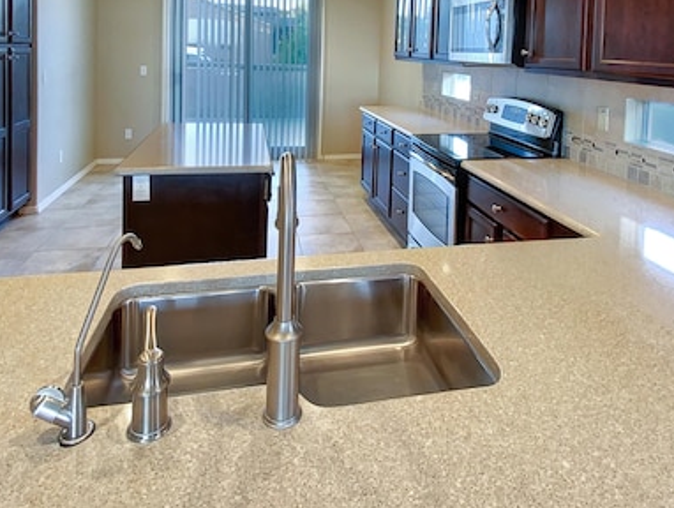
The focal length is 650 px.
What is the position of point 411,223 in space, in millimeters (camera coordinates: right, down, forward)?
(497, -207, 4275)

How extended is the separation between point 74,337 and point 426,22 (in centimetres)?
449

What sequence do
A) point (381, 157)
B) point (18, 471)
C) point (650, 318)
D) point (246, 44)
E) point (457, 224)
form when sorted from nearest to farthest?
point (18, 471) → point (650, 318) → point (457, 224) → point (381, 157) → point (246, 44)

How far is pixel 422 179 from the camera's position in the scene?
3908 millimetres

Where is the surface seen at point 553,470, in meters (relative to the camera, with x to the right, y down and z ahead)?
(0.27, 0.27, 0.82)

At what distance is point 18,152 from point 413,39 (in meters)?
3.32

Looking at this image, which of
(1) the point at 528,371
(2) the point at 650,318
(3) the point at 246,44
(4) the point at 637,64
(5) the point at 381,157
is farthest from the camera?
(3) the point at 246,44

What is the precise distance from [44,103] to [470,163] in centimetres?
431

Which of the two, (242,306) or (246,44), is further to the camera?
(246,44)

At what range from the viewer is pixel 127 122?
25.6ft

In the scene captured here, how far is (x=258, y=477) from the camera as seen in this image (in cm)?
80

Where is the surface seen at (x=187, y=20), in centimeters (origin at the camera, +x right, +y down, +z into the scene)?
(-175, -277, 767)

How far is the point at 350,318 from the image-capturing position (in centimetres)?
158

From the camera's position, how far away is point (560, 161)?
330 cm

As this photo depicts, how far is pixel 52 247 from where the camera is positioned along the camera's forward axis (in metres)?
4.78

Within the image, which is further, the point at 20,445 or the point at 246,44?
the point at 246,44

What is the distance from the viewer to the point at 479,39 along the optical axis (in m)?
3.67

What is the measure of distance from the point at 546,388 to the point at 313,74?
7555 millimetres

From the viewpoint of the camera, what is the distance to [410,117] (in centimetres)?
554

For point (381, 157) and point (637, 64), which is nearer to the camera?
point (637, 64)

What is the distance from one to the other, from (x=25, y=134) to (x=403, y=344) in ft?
16.0

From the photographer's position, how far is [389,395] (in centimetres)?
143

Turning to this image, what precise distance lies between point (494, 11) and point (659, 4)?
153cm
